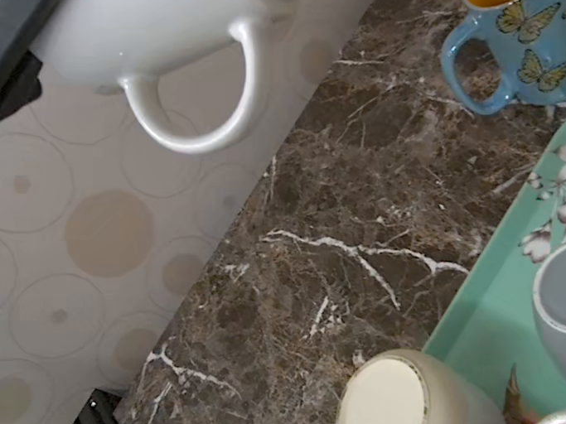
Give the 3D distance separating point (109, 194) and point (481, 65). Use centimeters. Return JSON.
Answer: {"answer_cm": 44.7}
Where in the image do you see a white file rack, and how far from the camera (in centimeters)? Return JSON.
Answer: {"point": null, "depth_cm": null}
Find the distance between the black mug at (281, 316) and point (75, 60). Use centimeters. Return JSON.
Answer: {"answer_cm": null}
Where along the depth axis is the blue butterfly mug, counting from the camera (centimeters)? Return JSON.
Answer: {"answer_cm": 40.2}
